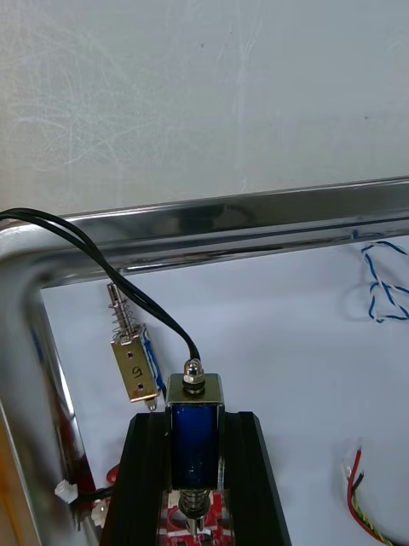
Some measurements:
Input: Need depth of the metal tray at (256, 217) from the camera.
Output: 11.6 centimetres.
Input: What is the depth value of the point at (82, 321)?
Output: 15.5 centimetres.
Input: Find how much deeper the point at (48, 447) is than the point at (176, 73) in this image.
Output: 2.4 centimetres.
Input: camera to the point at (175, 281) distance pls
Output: 15.2 centimetres.
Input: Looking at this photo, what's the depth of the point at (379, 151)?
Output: 14.1 centimetres.
